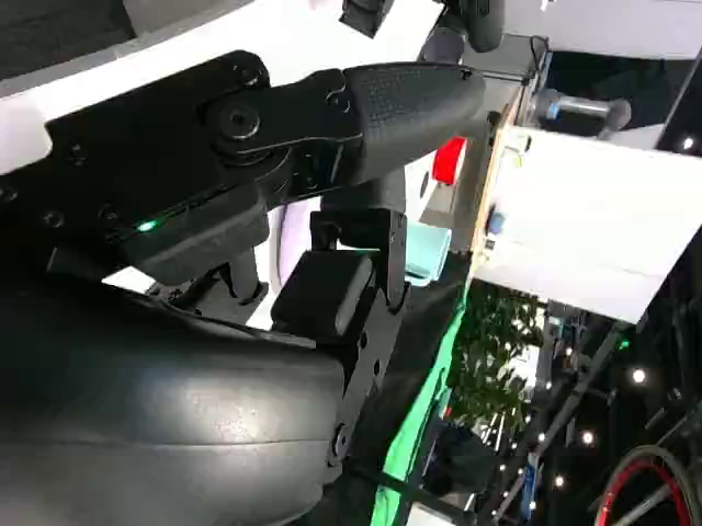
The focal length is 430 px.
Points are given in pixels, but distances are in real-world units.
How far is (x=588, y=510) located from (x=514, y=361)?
6.725 feet

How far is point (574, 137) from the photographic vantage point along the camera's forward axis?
7.071 feet

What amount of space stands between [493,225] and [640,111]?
1215 mm

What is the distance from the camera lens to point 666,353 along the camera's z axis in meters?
4.604

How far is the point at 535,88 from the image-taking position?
2.589 metres

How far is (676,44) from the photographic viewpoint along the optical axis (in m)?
2.500

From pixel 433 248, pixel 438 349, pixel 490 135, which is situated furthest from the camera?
pixel 490 135

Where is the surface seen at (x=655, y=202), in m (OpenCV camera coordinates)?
(1.569, -0.335, 2.198)

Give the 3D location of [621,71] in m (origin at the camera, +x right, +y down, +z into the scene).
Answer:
(1.683, -1.222, 2.654)

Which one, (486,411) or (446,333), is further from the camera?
(486,411)

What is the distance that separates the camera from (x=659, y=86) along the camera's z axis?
8.521 ft

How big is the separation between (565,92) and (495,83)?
0.746 meters

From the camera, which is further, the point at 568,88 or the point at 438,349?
the point at 568,88

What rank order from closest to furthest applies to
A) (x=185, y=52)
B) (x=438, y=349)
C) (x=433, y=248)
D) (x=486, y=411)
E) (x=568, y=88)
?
(x=185, y=52)
(x=433, y=248)
(x=438, y=349)
(x=568, y=88)
(x=486, y=411)

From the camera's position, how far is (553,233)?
2538 mm

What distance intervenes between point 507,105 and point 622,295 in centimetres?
139.6

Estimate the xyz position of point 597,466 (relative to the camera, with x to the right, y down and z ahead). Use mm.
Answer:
(2936, 2397, 5087)

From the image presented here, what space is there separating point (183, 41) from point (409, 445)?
39.73 inches

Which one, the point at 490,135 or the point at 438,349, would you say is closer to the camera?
the point at 438,349

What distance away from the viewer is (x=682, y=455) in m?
4.042

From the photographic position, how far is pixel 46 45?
88.5 centimetres

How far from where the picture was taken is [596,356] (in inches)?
201.32

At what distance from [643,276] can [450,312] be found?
1954 millimetres
